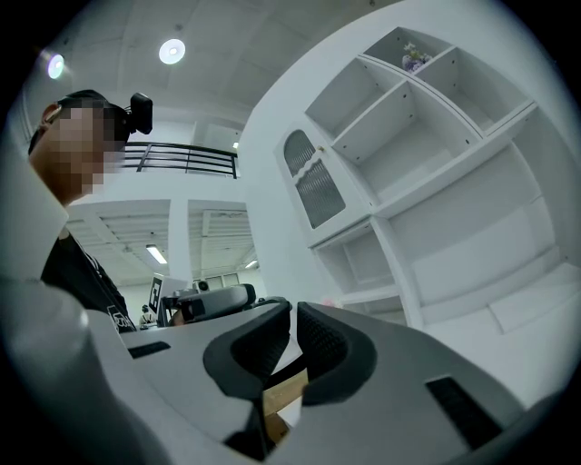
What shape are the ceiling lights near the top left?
Round
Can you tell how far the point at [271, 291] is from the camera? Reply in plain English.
The camera is 1462 mm from the point at [271, 291].
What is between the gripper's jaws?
A tan, wood-coloured piece, perhaps not gripped
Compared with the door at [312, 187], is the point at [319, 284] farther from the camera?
yes
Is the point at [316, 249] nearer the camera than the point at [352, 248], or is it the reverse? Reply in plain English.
The nearer one is the point at [316, 249].
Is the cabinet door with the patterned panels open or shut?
The cabinet door is shut.
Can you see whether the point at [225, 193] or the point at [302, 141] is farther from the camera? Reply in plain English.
The point at [225, 193] is further away.
